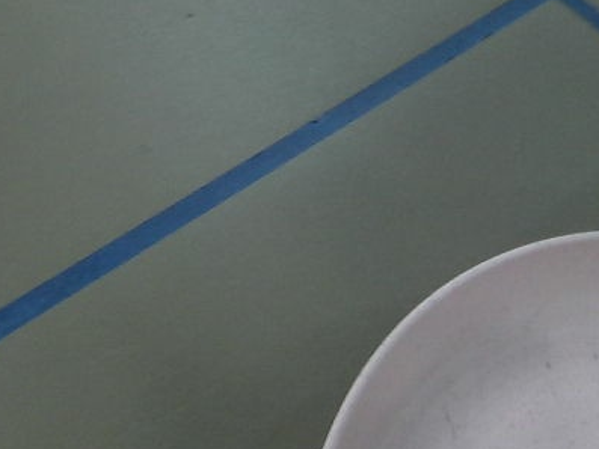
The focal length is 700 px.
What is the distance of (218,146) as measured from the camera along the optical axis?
0.269 metres

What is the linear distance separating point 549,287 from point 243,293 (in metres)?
0.096

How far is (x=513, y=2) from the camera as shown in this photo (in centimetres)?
32.2

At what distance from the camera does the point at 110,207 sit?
0.823ft

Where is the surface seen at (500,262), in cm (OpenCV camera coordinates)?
(5.5, 1.1, 19.9)

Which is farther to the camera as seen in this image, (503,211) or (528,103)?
(528,103)

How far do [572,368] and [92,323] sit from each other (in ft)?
0.500

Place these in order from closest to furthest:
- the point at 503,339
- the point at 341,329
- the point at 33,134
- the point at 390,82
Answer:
the point at 503,339 → the point at 341,329 → the point at 33,134 → the point at 390,82

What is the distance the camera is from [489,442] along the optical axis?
0.207m

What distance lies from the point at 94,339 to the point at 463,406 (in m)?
0.118

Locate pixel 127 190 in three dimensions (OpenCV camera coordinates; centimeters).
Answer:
(-6.3, -1.3, 25.5)

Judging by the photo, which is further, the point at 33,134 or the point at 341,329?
the point at 33,134

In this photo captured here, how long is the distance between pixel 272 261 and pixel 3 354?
0.095 meters

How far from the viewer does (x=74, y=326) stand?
227 mm

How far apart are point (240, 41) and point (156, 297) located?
121 mm

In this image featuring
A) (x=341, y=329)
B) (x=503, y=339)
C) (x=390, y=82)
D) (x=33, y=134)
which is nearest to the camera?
(x=503, y=339)

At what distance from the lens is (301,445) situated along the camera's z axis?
0.214 m

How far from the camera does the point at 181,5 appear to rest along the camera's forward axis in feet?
1.000

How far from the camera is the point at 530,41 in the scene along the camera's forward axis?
1.019 ft

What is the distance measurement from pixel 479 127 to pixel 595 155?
45 millimetres

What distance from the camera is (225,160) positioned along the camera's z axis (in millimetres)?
266

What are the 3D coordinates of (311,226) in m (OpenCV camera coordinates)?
(0.004, 0.001, 0.254)

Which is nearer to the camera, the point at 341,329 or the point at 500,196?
the point at 341,329
